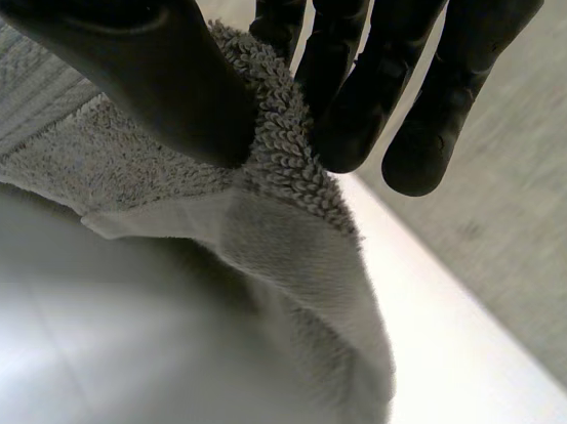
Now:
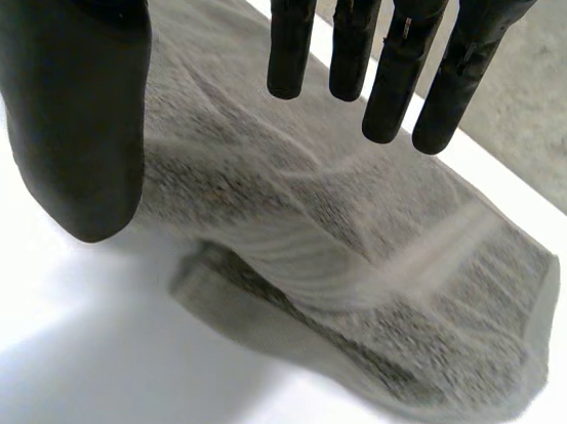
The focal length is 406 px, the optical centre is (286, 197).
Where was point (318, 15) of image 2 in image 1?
hidden
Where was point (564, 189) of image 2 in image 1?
[470, 270]
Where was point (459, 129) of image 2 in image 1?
[381, 203]
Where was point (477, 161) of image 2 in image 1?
[388, 239]
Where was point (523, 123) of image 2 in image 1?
[436, 204]
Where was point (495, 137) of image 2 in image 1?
[412, 215]
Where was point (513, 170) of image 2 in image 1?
[426, 247]
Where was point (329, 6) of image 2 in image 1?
hidden
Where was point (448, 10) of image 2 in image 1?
hidden
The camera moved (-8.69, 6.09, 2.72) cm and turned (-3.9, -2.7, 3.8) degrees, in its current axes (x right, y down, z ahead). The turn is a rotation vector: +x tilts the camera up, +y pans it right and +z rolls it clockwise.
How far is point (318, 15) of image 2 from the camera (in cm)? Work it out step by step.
In image 1: hidden, so can't triangulate
Depth by eye ≈ 75.2 cm
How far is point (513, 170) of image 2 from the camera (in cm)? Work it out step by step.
In image 1: (426, 247)
Lens distortion: small
Corrected for the turn = (426, 247) rotated by (3.9, 2.7, -3.8) degrees = (449, 210)
Parallax in x = 449 − 513 = -64 px
Pixels from centre = 449 − 286 = 163 px
Depth = (focal length × move right − pixels from centre × move ahead) ÷ parallax = (406 × (-8.69) − 163 × 2.72) ÷ (-64) = (-3528.14 − 443.36) ÷ (-64) = -3971.5 ÷ (-64) = 62.1 cm
